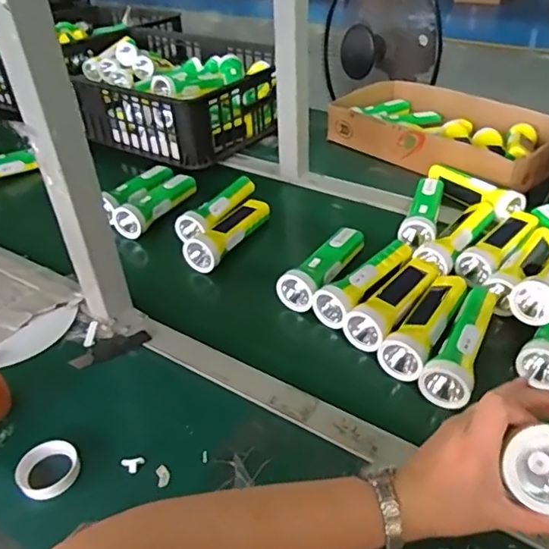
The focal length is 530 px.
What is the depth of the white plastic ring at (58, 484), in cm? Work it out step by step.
Edge pixels: (15, 470), (80, 470)
True size ≈ 6.2 cm
Size in pixels = 80 − 15 = 65 px
Distance = focal length × true size / size in pixels = 530 × 6.2 / 65 = 50.6 cm
